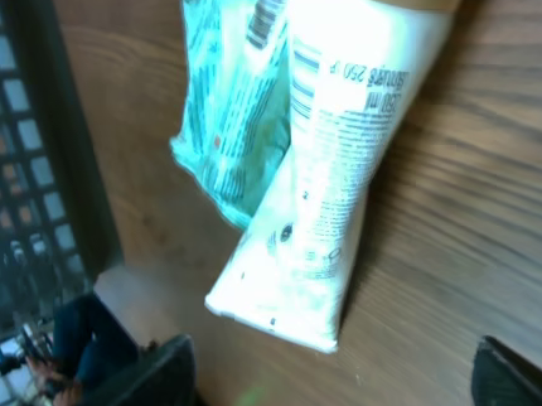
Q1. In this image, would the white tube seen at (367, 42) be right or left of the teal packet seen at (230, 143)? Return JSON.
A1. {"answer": "right"}

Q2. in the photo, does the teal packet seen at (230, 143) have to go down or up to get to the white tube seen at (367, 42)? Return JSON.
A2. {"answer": "up"}

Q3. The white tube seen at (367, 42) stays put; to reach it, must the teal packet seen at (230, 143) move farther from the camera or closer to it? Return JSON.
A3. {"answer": "closer"}

